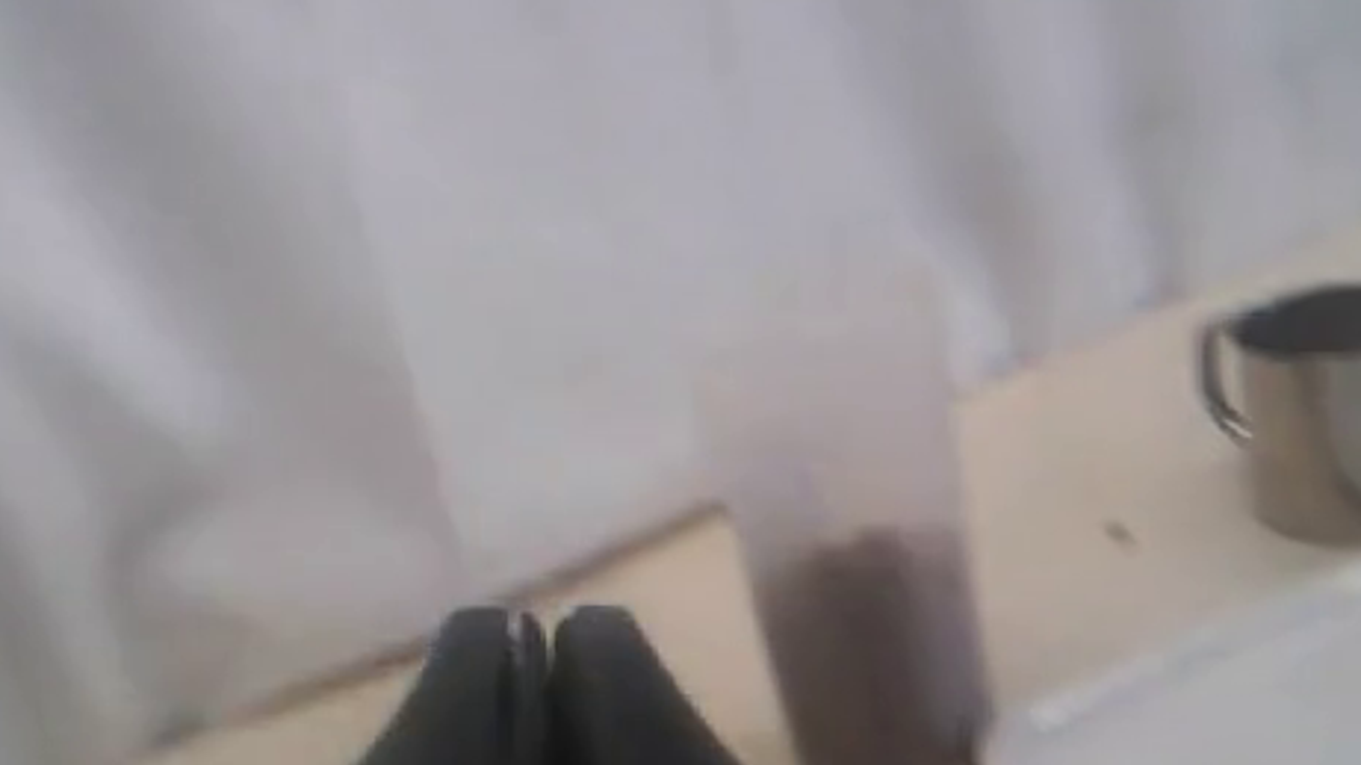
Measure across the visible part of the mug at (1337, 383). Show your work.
Physical span ≈ 9.9 cm
Edge pixels: (1337, 285), (1337, 541)
Span in the image = 541 - 285 = 256 px
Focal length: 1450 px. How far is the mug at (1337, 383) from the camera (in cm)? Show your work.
Distance from the camera = focal length × physical span / span in the image = 1450 × 9.9 / 256 = 56.1 cm
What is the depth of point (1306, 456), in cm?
53.9
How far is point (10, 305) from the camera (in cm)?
58.6
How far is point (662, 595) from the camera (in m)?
0.667
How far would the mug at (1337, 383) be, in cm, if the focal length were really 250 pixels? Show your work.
Distance from the camera = focal length × physical span / span in the image = 250 × 9.9 / 256 = 9.7 cm
